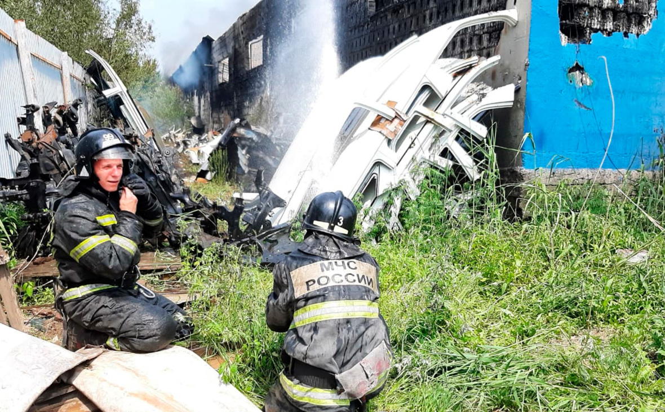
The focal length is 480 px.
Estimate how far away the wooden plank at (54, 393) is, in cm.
227.9
